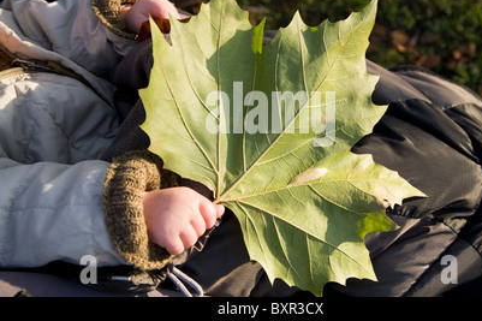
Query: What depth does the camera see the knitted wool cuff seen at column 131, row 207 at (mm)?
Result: 559 mm
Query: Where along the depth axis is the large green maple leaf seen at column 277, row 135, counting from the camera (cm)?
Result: 57 cm
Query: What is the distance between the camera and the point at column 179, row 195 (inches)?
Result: 22 in
